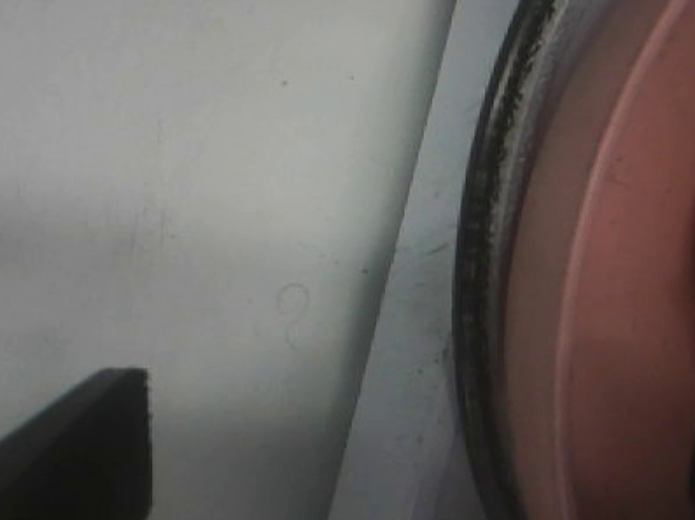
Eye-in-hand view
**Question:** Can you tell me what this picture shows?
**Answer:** A close view of a pale, slightly marked surface, with part of a round reddish-pink object with a dark, worn rim on the right and a dark shape in the lower left corner.

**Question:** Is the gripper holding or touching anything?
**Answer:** Nothing that can be seen.

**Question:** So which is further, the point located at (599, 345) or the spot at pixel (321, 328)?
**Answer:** My answer is the spot at pixel (321, 328).

